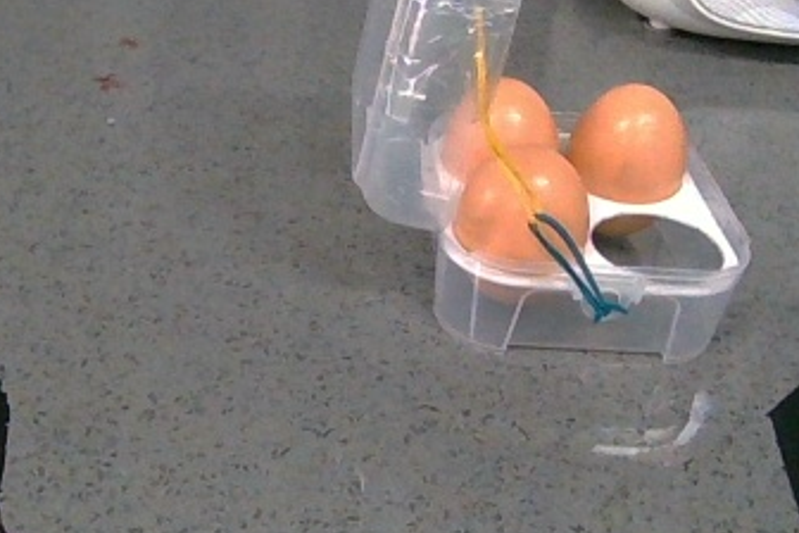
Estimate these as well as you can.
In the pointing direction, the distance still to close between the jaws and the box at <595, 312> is 6.1 inches.
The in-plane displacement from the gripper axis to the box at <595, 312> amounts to 3.1 inches right and 4.2 inches down.
